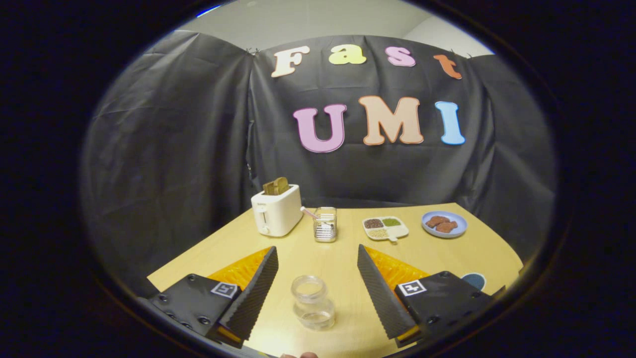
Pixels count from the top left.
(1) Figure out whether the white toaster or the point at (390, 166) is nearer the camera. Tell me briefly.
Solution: the white toaster
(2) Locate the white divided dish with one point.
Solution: (385, 227)
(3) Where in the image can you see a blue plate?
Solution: (444, 224)
